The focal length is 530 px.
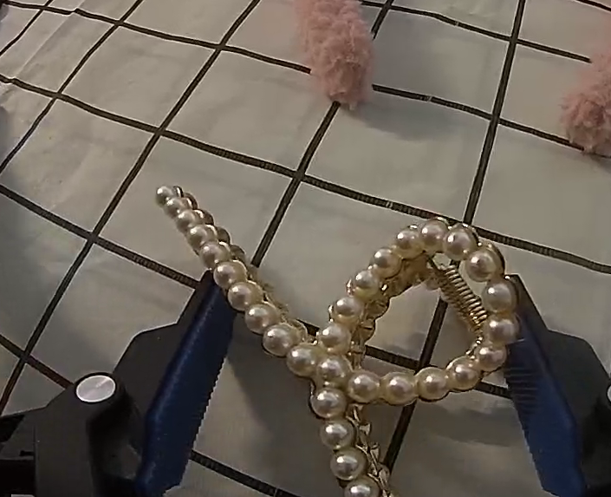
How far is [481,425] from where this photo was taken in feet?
0.371

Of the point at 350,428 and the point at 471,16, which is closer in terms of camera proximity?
the point at 350,428

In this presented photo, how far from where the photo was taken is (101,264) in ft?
0.458

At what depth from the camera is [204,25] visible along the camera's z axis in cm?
18.0

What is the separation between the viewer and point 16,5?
0.201 meters

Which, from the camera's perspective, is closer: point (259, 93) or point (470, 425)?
point (470, 425)

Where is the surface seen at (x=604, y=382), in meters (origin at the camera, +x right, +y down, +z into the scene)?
(0.048, 0.024, 0.077)

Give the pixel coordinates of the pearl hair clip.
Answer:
[358,354]

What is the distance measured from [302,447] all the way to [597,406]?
2.59 inches

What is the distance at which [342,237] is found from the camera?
0.452 feet

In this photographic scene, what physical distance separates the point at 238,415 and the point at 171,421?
0.042 meters

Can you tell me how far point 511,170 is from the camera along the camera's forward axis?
0.142 meters

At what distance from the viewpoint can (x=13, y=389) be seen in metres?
0.125

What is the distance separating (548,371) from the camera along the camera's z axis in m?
0.081

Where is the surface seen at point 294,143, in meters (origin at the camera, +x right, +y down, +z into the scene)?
(-0.003, -0.030, 0.152)

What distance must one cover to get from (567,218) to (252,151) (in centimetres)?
9.1

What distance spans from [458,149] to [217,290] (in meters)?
0.081

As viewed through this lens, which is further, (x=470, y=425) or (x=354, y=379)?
(x=470, y=425)
